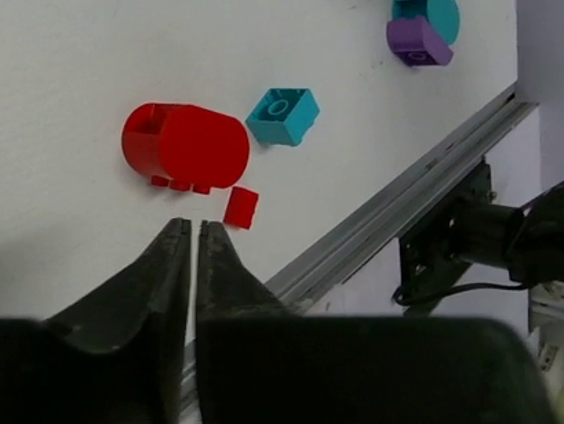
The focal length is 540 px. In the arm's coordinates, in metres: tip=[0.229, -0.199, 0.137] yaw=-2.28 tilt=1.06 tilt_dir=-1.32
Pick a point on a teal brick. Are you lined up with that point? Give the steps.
Teal brick: pixel (280, 116)
Spot straight below the gripper: (2, 190)
Error right in the picture ≈ 0.161 m
Error up in the picture ≈ 0.033 m
Picture right, in the arm's axes = (cos(yaw), sin(yaw)) = (cos(-2.28), sin(-2.28)) = (-0.651, -0.759)
Picture up, in the arm's axes = (-sin(yaw), cos(yaw)) = (0.759, -0.651)
Move = error right × picture right + error up × picture up = 0.161 × (-0.651, -0.759) + 0.033 × (0.759, -0.651) = (-0.080, -0.144) m
Goal = tip + move = (0.229, -0.199) + (-0.080, -0.144) = (0.149, -0.343) m
Length of the move = √((-0.080)² + (-0.144)²) = 0.165 m
Lined up (within 0.02 m)? 0.165 ≥ 0.02, so no
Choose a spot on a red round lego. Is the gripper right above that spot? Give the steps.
Red round lego: pixel (186, 144)
Spot straight below the gripper: (2, 190)
Error right in the picture ≈ 0.078 m
Error up in the picture ≈ 0.018 m
Picture right, in the arm's axes = (cos(yaw), sin(yaw)) = (cos(-2.28), sin(-2.28)) = (-0.651, -0.759)
Picture up, in the arm's axes = (-sin(yaw), cos(yaw)) = (0.759, -0.651)
Move = error right × picture right + error up × picture up = 0.078 × (-0.651, -0.759) + 0.018 × (0.759, -0.651) = (-0.037, -0.071) m
Goal = tip + move = (0.229, -0.199) + (-0.037, -0.071) = (0.192, -0.270) m
Length of the move = √((-0.037)² + (-0.071)²) = 0.080 m
Lined up (within 0.02 m)? 0.080 ≥ 0.02, so no
